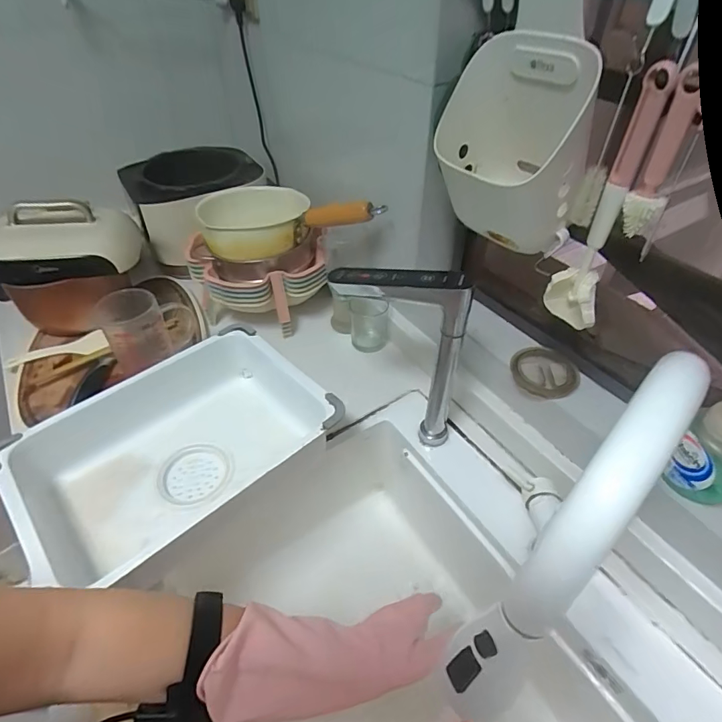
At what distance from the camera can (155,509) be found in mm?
568

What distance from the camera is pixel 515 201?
43.7 cm

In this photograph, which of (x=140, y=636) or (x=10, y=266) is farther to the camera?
(x=10, y=266)

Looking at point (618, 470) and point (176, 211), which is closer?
point (618, 470)

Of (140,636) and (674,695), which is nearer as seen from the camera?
(140,636)

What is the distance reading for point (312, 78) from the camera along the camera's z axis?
762 mm

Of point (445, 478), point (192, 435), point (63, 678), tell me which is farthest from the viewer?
point (192, 435)

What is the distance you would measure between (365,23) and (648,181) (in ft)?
1.446

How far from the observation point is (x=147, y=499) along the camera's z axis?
0.578 metres

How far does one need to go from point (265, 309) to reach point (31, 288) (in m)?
0.353

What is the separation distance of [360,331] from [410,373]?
0.435 feet

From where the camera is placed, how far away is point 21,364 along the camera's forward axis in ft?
2.475

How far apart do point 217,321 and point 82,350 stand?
8.89 inches

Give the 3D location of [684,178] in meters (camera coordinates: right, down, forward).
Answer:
(0.757, -0.428, 1.056)

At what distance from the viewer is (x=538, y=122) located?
52.5 cm

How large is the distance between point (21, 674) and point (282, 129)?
1.016 m

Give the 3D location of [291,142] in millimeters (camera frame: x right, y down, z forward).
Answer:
(-161, -501, 1036)

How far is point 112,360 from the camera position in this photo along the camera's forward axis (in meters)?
0.724

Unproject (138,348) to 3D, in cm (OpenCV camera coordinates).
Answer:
(-35.3, -2.0, 71.5)

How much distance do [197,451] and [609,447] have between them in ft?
1.849

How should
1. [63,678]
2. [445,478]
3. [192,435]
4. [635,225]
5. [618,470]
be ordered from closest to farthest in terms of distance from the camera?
1. [618,470]
2. [63,678]
3. [635,225]
4. [445,478]
5. [192,435]

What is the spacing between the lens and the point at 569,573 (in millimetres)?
217

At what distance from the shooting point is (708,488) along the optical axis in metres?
0.434
